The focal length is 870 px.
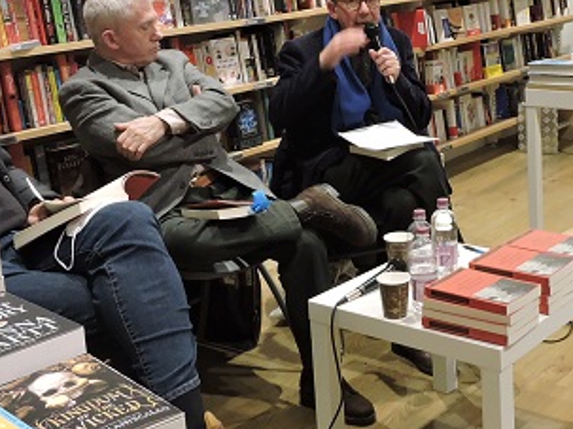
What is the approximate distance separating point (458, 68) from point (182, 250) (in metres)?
3.27

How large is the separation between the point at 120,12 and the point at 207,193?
0.60 meters

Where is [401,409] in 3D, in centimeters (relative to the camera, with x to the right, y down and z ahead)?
(34, 56, 261)

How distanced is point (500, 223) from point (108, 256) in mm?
2587

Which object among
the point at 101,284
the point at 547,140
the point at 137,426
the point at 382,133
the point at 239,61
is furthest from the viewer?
the point at 547,140

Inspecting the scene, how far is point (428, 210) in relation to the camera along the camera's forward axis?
9.39 ft

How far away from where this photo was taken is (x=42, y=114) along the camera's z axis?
3.36m

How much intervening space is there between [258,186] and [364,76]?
0.63 meters

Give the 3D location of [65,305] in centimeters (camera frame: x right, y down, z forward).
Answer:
(-48, 19, 203)

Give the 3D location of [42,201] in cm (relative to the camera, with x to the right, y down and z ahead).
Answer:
(-64, -4, 242)

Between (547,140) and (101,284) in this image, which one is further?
(547,140)

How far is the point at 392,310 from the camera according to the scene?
2.11 m

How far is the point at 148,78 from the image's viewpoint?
107 inches

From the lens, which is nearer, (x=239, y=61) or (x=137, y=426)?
(x=137, y=426)

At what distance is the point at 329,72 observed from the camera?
2.89m

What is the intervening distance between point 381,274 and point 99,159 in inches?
36.3

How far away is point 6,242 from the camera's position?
2278 mm

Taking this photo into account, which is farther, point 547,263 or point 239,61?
point 239,61

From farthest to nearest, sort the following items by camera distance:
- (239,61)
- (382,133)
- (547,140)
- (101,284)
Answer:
(547,140), (239,61), (382,133), (101,284)

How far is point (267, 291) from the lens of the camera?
3.73 meters

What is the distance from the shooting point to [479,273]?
2.09m

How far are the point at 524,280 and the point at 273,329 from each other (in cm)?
140

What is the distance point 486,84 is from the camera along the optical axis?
17.7 ft
